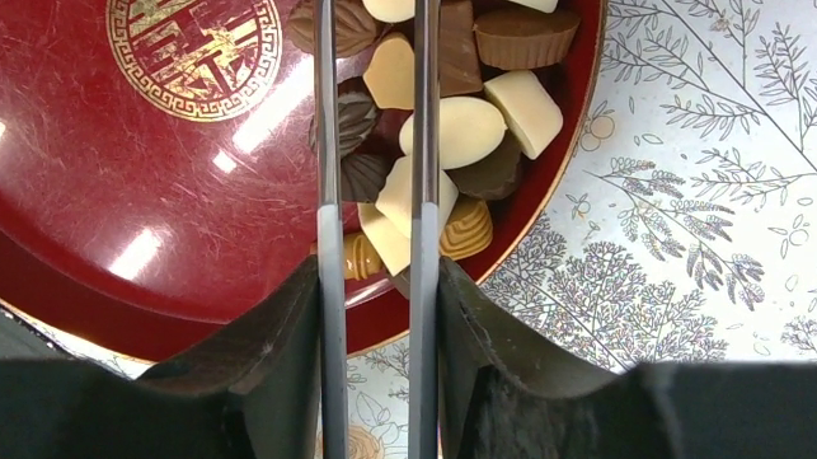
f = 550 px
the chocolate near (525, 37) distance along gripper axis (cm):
7.9
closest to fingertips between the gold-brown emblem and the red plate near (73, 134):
gold-brown emblem
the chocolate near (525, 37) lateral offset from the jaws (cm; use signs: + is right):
4.9
